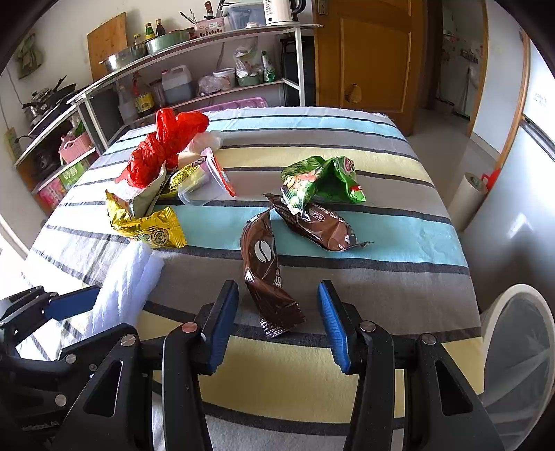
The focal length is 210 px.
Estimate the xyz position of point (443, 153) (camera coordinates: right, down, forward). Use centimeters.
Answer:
(125.7, -60.3, 115.6)

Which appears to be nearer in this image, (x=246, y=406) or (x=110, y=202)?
(x=246, y=406)

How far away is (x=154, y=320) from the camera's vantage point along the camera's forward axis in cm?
11.9

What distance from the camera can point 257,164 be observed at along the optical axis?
21.7 centimetres

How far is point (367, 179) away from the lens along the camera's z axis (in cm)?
18.8

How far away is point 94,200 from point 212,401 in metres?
0.300

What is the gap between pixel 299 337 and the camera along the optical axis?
0.109 metres

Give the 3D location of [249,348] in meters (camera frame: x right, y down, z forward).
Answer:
(-0.015, 0.065, 0.107)

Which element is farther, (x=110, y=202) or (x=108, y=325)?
(x=110, y=202)

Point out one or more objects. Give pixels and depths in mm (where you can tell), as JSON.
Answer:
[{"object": "striped tablecloth", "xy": [399, 248], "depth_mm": 137}, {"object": "wooden door", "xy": [367, 51]}, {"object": "shelving", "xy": [194, 44]}, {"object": "brown wrapper", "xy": [267, 281], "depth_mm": 119}]

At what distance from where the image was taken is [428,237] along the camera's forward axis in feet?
0.458

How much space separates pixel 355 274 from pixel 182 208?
0.517 feet

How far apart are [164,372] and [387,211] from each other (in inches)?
7.08

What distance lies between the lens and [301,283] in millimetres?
130

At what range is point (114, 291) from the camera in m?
0.107

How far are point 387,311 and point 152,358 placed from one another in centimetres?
12.5

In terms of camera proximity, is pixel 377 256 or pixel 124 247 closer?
pixel 377 256

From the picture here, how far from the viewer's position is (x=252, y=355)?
0.343 ft
